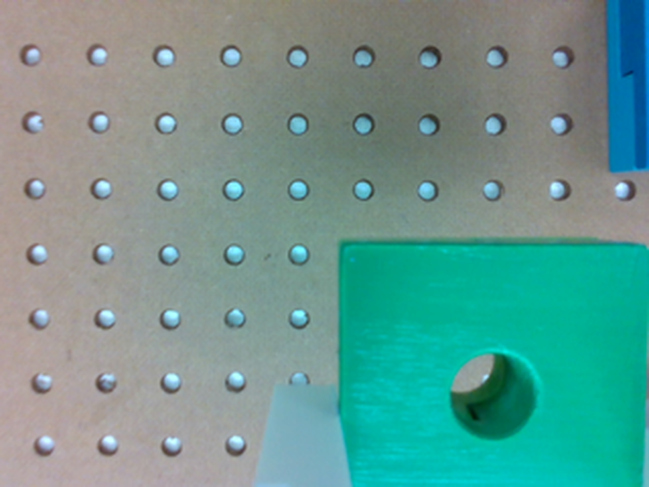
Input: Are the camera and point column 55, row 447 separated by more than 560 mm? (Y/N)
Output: N
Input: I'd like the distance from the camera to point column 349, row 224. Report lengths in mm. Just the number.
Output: 237
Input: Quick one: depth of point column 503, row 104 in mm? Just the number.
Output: 235
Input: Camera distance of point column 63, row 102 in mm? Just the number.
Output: 233
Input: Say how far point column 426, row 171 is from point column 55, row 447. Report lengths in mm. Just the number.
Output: 177
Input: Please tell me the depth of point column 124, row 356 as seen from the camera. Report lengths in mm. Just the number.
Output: 239
